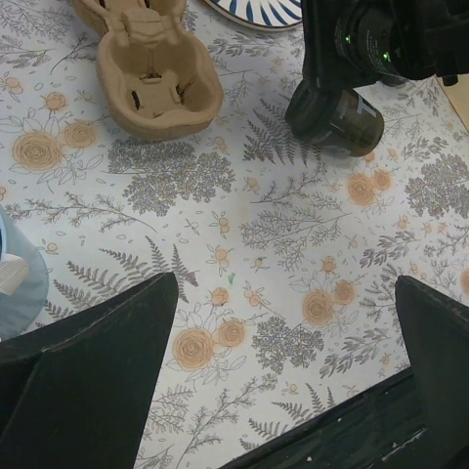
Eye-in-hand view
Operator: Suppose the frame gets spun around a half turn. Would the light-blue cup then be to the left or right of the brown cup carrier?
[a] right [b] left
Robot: [a] right
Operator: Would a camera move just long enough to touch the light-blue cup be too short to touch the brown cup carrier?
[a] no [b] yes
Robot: [b] yes
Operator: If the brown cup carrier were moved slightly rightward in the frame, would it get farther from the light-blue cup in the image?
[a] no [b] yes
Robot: [b] yes
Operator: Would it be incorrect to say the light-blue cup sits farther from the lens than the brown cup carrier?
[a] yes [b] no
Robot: [a] yes
